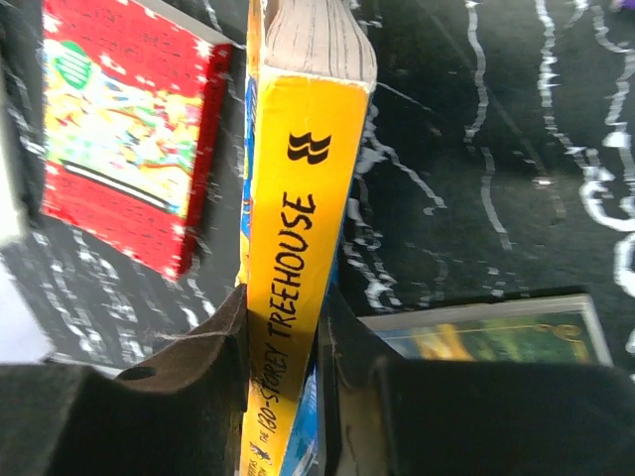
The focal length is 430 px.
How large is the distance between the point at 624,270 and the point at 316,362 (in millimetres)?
159

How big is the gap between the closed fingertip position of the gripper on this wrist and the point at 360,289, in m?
0.139

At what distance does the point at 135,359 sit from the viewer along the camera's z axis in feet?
1.663

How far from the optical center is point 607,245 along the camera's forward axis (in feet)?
0.644

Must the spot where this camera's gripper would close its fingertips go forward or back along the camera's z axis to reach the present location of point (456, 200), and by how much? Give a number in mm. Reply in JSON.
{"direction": "forward", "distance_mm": 74}

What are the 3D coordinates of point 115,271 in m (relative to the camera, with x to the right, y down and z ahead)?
(-0.209, 0.034, 0.438)

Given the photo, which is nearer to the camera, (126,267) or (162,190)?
(162,190)

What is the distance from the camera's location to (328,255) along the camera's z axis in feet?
0.325

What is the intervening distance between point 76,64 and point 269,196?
0.272 metres

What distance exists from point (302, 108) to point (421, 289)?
19.8 centimetres

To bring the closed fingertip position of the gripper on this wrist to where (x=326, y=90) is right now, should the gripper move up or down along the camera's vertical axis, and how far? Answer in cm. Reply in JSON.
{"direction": "up", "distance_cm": 4.5}

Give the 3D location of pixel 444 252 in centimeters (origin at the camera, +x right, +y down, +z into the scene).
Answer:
(7.0, 0.8, 23.9)

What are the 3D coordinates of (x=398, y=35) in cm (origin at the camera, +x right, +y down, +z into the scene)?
(3.8, -9.5, 20.2)

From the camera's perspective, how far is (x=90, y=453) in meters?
0.039

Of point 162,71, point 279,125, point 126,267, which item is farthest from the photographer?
point 126,267

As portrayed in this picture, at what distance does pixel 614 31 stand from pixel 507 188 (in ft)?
0.240

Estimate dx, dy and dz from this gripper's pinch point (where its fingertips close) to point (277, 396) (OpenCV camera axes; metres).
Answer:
(-0.002, 0.030, -0.016)

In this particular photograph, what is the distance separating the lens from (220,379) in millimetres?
82

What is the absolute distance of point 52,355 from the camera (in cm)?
66.5

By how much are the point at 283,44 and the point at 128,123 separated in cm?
24.9

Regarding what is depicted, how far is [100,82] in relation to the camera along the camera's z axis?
28.6cm

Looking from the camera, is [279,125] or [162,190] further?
[162,190]

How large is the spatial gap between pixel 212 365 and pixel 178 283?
0.329 metres

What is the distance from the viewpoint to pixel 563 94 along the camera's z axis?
180 mm

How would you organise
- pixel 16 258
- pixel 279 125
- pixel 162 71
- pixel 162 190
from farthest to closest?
pixel 16 258, pixel 162 190, pixel 162 71, pixel 279 125

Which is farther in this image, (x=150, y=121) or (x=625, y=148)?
(x=150, y=121)

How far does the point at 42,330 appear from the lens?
633 mm
